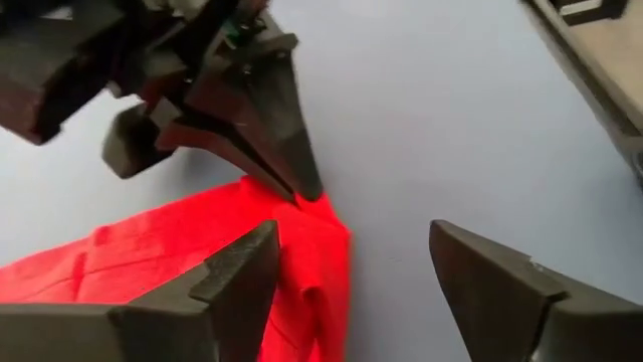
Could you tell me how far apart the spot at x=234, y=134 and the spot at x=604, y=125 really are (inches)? roughly 7.5 in
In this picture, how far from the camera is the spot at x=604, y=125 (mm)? roughly 170 mm
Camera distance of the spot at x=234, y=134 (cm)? roughly 15.7 cm
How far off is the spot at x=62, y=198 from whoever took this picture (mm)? roughly 258 mm
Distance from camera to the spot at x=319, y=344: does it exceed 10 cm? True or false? true
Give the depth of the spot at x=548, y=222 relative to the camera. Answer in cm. roughly 14.7 cm
